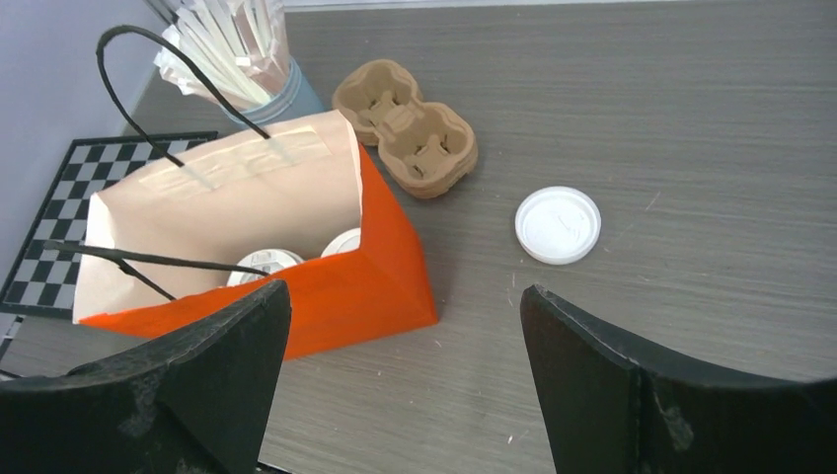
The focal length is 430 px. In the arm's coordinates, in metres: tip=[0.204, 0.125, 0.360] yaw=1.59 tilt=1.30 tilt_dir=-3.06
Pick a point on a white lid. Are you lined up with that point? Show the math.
White lid: at (559, 217)
Where the gripper would land if it went straight down: (490, 387)
Offset right in the picture ≈ 0.095 m
Offset up in the picture ≈ 0.181 m
Picture right, in the arm's axes = (cos(yaw), sin(yaw)) = (cos(1.59), sin(1.59)) = (-0.019, 1.000)
Picture up, in the arm's axes = (-sin(yaw), cos(yaw)) = (-1.000, -0.019)
Move = offset right × picture right + offset up × picture up = 0.095 × (-0.019, 1.000) + 0.181 × (-1.000, -0.019) = (-0.183, 0.092) m
New position = tip + move = (0.204, 0.125) + (-0.183, 0.092) = (0.021, 0.217) m
Distance to move = √((-0.183)² + 0.092²) = 0.205 m
Lined up (within 0.02 m)? 0.205 ≥ 0.02, so no
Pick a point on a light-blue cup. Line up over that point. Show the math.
Light-blue cup: at (297, 103)
Where the gripper would land if it went straight down: (490, 387)
Offset right in the picture ≈ -0.193 m
Offset up in the picture ≈ 0.319 m
Picture right, in the arm's axes = (cos(yaw), sin(yaw)) = (cos(1.59), sin(1.59)) = (-0.019, 1.000)
Picture up, in the arm's axes = (-sin(yaw), cos(yaw)) = (-1.000, -0.019)
Move = offset right × picture right + offset up × picture up = -0.193 × (-0.019, 1.000) + 0.319 × (-1.000, -0.019) = (-0.315, -0.199) m
New position = tip + move = (0.204, 0.125) + (-0.315, -0.199) = (-0.111, -0.074) m
Distance to move = √((-0.315)² + (-0.199)²) = 0.373 m
Lined up to begin with (within 0.02 m)? 0.373 ≥ 0.02, so no
